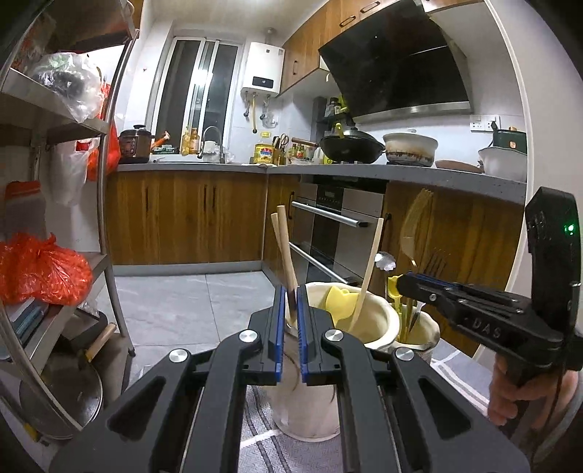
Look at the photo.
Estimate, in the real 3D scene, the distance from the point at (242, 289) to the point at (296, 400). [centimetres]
135.8 cm

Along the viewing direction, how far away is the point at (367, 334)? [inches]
6.0 in

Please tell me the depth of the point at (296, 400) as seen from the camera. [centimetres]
11.5 cm

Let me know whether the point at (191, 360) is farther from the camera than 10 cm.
no

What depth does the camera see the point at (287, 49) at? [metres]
1.557 m

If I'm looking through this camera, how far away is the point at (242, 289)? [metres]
1.418 m

